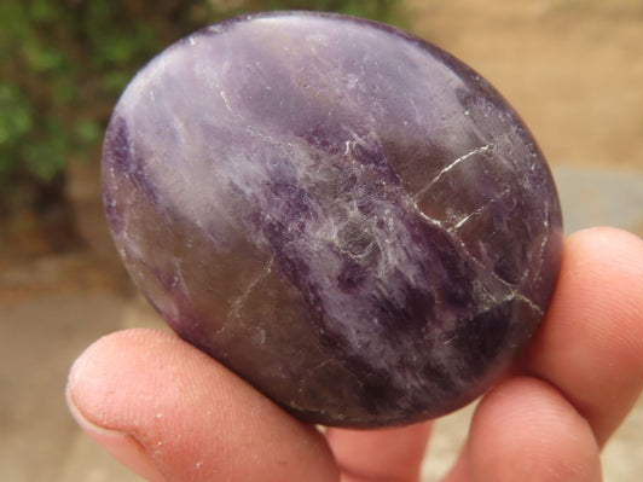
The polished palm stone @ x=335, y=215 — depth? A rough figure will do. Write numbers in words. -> six inches
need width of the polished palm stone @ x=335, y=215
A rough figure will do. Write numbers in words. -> two inches
